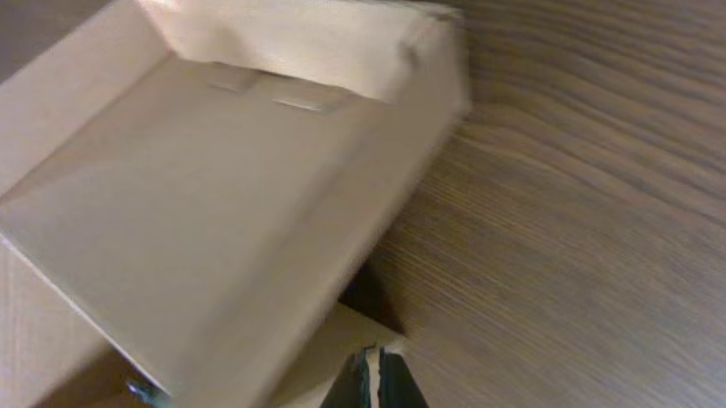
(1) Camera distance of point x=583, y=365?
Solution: Close to 0.152 meters.
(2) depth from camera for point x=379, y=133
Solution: It's 0.143 meters away.
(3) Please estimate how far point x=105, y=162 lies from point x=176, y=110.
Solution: Around 0.037 meters.
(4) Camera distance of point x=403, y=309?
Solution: Depth: 0.197 meters.
